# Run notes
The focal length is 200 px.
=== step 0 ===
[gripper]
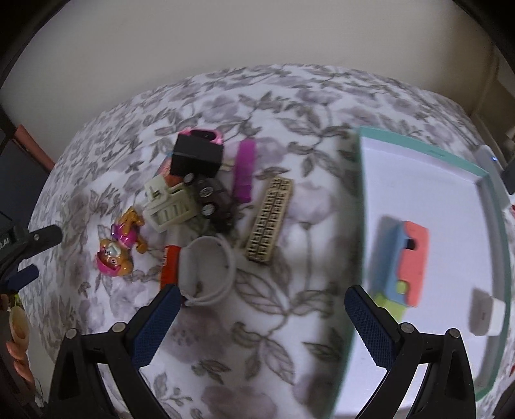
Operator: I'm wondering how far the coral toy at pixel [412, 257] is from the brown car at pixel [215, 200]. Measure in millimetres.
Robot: 168
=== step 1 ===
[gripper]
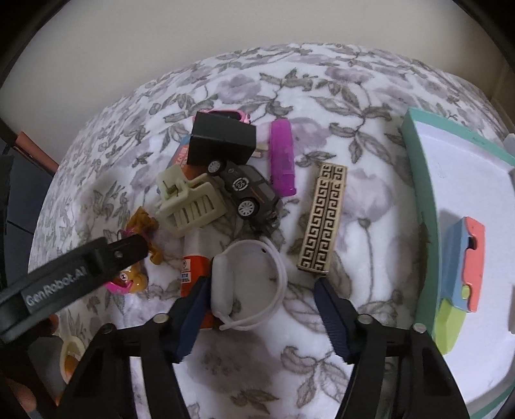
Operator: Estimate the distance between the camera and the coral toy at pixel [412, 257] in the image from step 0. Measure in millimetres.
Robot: 123
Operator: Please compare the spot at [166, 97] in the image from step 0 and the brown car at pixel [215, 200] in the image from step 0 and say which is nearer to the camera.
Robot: brown car at pixel [215, 200] in the image from step 0
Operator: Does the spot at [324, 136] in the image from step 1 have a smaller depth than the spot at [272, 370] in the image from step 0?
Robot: No.
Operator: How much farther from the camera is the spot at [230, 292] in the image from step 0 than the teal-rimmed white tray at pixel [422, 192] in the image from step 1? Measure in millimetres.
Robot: 48
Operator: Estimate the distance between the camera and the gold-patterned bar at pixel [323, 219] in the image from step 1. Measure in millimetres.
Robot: 123
